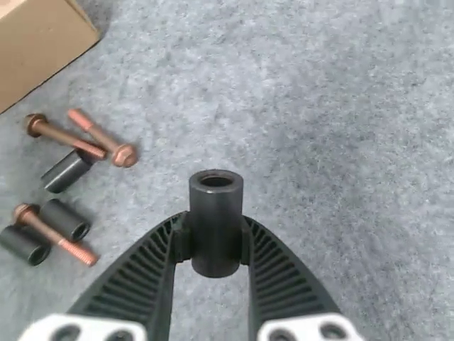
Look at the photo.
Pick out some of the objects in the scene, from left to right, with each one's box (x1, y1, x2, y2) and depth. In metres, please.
- brown cardboard box: [0, 0, 99, 113]; 0.246 m
- copper bolt: [13, 204, 98, 266]; 0.244 m
- copper bolt: [24, 114, 106, 160]; 0.261 m
- copper bolt: [68, 109, 138, 168]; 0.241 m

